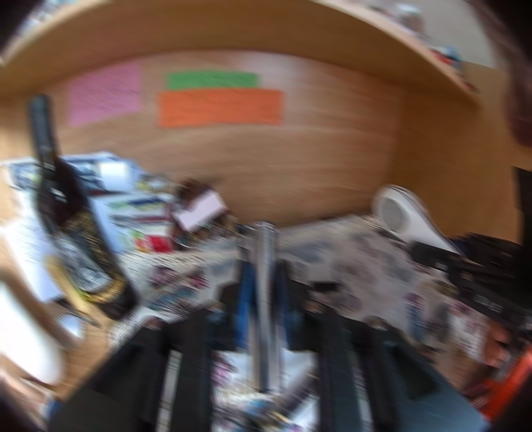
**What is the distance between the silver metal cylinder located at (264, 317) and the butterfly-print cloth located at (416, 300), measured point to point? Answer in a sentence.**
The direct distance between the silver metal cylinder located at (264, 317) and the butterfly-print cloth located at (416, 300) works out to 12.3 in.

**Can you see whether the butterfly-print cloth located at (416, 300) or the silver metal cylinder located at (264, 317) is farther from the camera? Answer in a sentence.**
From the camera's viewpoint, the farther of the butterfly-print cloth located at (416, 300) and the silver metal cylinder located at (264, 317) is the butterfly-print cloth.

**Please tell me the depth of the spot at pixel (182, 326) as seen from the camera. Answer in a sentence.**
The spot at pixel (182, 326) appears at a camera distance of 2.7 in.

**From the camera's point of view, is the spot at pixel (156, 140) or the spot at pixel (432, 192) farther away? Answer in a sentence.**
Measured from the camera, the farther of the spot at pixel (432, 192) and the spot at pixel (156, 140) is the spot at pixel (432, 192).

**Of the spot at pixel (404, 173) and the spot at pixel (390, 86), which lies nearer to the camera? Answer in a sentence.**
Comparing the spot at pixel (404, 173) and the spot at pixel (390, 86), the smaller distance from the camera belongs to the spot at pixel (390, 86).

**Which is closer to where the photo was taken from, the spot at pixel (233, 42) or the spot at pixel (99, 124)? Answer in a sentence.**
Of the spot at pixel (99, 124) and the spot at pixel (233, 42), the one nearer the lens is the spot at pixel (233, 42).

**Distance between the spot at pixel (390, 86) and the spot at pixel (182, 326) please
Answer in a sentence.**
A string stretched from the spot at pixel (390, 86) to the spot at pixel (182, 326) would measure 21.1 in.

